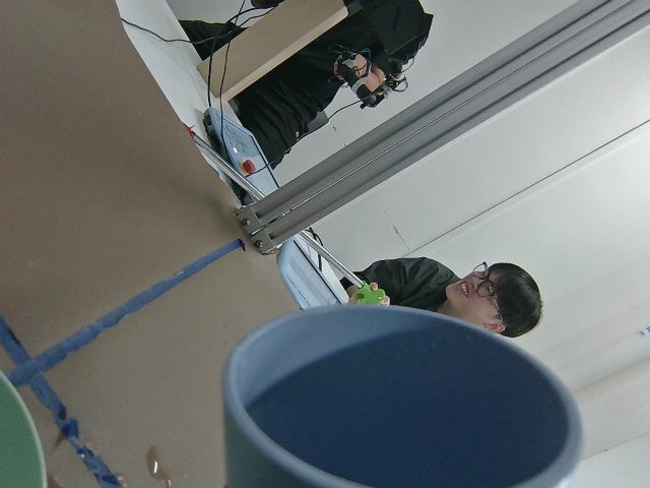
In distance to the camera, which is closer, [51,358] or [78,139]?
[51,358]

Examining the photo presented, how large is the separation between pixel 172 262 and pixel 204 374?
0.351 ft

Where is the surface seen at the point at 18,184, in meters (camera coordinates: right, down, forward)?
(-0.201, -0.038, 0.307)

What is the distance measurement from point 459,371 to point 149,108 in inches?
20.27

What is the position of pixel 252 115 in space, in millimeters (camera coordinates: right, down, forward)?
(-234, -402, 1489)

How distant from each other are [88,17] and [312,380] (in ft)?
1.82

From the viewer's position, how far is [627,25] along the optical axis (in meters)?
0.50

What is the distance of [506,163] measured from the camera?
241.1 cm

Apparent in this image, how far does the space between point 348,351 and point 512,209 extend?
249.6 cm

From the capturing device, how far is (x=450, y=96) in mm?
542

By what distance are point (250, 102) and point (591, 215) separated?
6.117ft

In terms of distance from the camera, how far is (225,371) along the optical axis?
0.400ft

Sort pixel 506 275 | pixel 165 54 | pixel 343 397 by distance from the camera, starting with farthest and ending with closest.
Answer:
pixel 506 275 > pixel 165 54 > pixel 343 397

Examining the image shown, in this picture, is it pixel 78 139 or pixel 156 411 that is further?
pixel 78 139

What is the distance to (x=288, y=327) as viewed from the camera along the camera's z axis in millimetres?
144

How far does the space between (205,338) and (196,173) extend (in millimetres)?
240

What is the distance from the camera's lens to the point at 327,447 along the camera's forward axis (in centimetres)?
15.8

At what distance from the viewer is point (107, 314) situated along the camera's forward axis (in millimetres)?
318

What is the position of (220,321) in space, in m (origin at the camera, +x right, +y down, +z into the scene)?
(-0.100, 0.075, 0.445)

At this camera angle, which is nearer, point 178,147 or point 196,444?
point 196,444

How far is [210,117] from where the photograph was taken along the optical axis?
40.00 inches

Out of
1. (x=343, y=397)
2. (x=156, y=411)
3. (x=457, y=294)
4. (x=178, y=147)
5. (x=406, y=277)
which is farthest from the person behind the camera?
(x=406, y=277)

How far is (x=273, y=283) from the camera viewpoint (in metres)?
0.61
